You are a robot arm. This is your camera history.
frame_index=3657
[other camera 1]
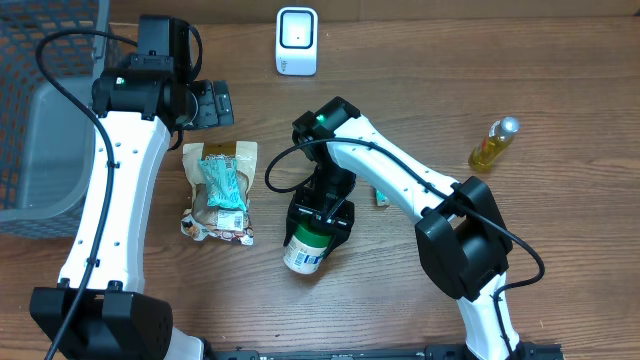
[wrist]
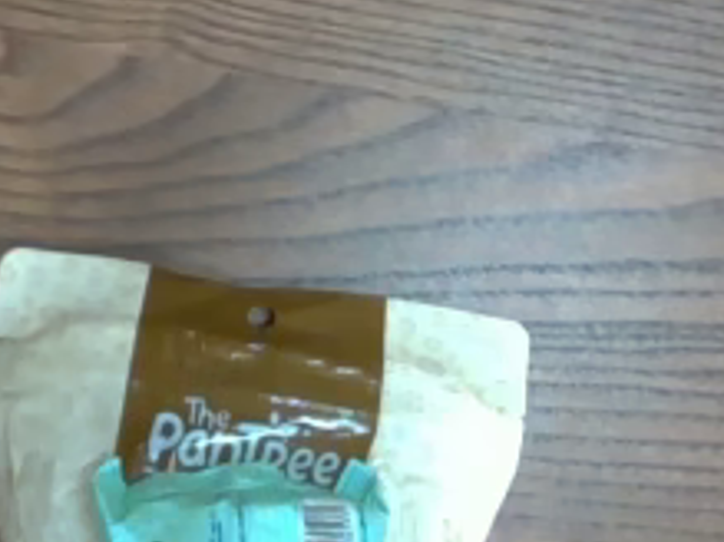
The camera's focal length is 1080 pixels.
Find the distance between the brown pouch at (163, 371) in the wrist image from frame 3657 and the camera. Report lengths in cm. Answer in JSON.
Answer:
{"value_cm": 28.7}
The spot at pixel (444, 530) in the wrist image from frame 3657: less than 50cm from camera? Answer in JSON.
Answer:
{"value": true}
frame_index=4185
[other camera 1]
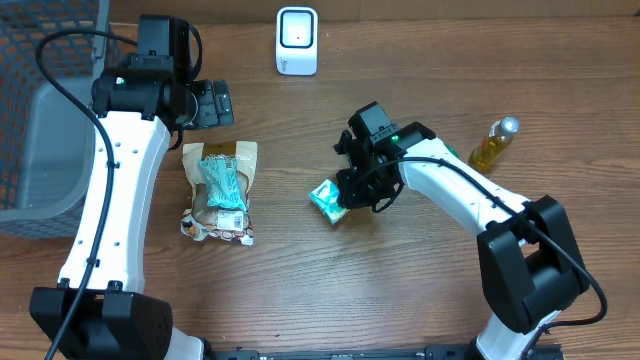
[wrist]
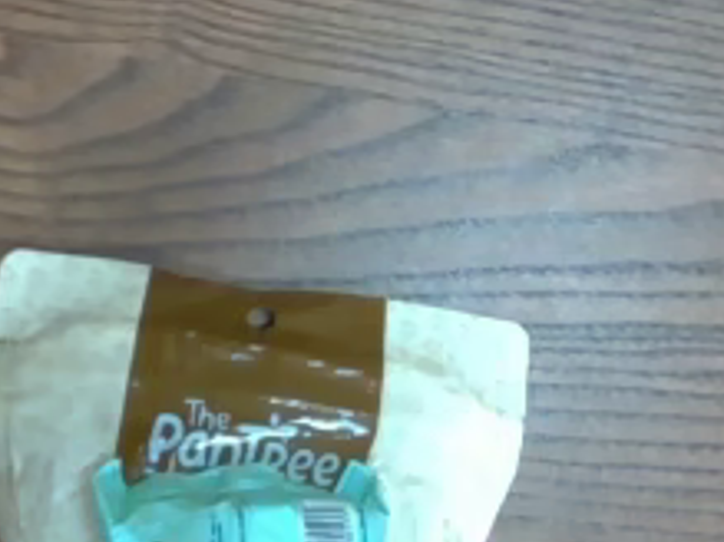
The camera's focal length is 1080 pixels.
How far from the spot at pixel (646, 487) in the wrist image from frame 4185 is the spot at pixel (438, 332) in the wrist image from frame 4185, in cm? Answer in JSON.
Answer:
{"value_cm": 7.7}
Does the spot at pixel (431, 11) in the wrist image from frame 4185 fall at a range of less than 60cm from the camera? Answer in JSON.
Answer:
{"value": true}
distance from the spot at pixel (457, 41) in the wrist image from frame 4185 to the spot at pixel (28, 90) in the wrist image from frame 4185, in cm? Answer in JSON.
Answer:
{"value_cm": 12.8}
